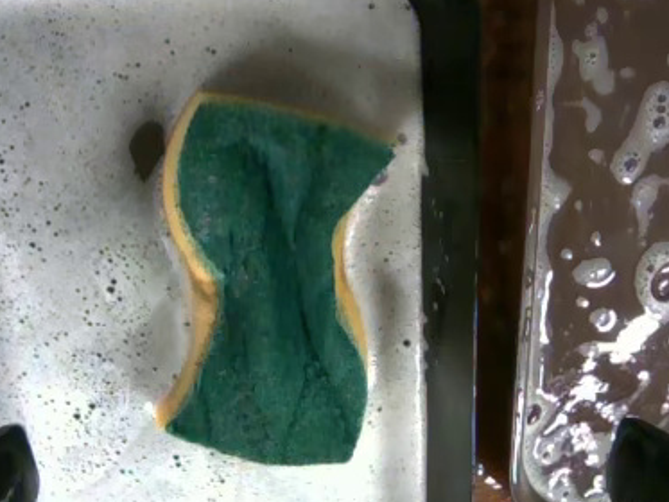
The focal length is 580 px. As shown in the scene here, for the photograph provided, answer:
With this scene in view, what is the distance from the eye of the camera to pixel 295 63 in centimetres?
19.6

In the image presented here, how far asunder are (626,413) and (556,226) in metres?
0.09

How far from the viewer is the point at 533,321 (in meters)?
0.24

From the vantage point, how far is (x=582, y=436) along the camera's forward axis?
254 mm

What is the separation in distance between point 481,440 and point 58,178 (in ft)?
0.63

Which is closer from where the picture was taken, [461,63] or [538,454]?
[461,63]

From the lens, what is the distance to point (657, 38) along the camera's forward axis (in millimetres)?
223

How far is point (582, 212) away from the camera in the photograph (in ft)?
0.76

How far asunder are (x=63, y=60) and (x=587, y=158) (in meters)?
0.19

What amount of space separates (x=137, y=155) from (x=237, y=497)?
5.31 inches

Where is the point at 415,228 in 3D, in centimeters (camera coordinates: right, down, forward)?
(2.9, -0.8, 21.4)

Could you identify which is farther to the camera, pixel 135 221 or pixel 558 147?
pixel 558 147

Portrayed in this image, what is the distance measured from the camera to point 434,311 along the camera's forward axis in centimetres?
21.6

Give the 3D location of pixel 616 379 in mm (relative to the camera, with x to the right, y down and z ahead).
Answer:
(121, 55, 251)

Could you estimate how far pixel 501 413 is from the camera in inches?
9.50

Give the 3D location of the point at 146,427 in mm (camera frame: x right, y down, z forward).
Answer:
(-69, 65, 213)

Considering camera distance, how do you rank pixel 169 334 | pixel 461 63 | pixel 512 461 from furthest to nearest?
pixel 512 461 > pixel 169 334 > pixel 461 63

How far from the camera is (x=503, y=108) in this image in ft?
0.71

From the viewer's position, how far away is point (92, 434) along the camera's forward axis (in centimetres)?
20.9

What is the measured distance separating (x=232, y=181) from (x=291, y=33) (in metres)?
0.06

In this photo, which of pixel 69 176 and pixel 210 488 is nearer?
pixel 69 176

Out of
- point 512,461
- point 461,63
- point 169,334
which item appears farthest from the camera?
point 512,461

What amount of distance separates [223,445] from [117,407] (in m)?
0.05
